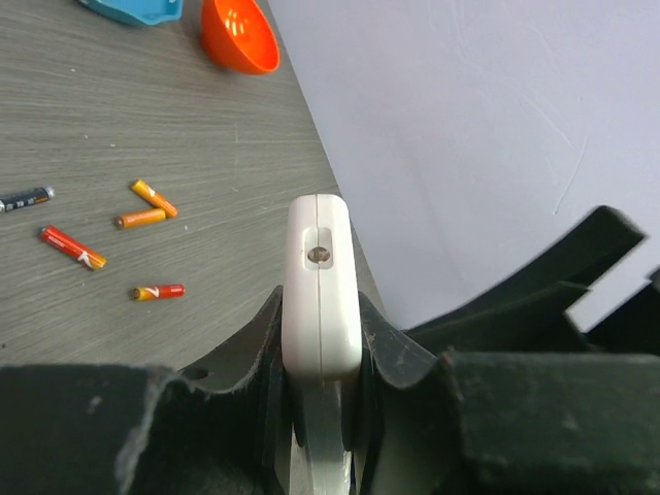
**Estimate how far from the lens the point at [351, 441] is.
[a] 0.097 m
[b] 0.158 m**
a

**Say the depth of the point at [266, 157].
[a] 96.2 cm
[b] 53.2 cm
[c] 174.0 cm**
b

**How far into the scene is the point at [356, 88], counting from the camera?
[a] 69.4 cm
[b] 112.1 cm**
a

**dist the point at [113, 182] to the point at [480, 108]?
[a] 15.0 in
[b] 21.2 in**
b

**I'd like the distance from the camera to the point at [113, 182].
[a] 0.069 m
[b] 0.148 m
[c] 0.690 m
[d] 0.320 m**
d

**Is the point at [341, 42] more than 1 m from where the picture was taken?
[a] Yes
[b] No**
b

